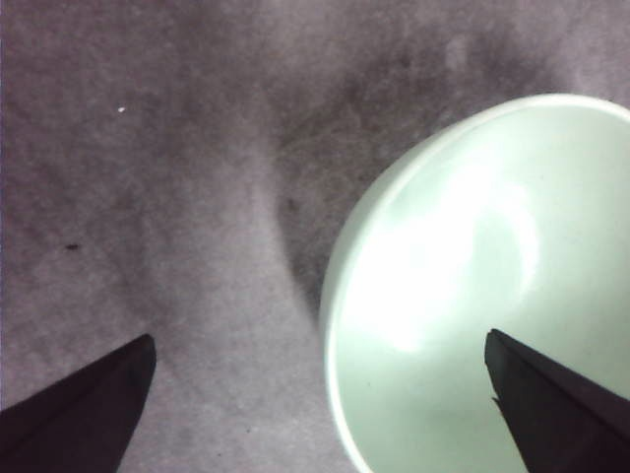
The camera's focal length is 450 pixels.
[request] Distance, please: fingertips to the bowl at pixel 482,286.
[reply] Distance from the claw tips to the bowl at pixel 482,286 is estimated at 0.090 m.
